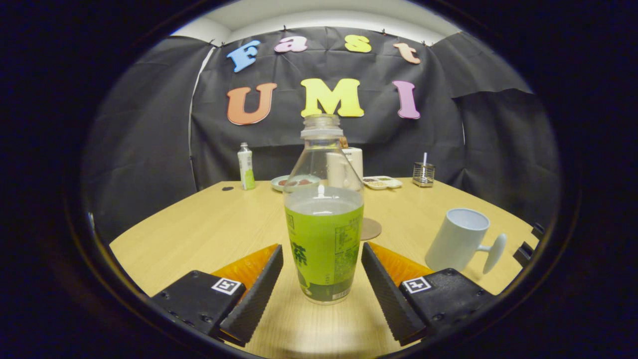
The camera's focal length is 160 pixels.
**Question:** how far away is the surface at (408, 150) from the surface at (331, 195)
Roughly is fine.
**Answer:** I get 86 cm.

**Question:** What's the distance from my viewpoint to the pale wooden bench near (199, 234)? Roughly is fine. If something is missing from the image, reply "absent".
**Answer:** Approximately 24 cm.

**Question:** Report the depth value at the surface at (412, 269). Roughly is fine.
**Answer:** That's 9 cm.

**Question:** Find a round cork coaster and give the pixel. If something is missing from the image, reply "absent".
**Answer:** (371, 229)

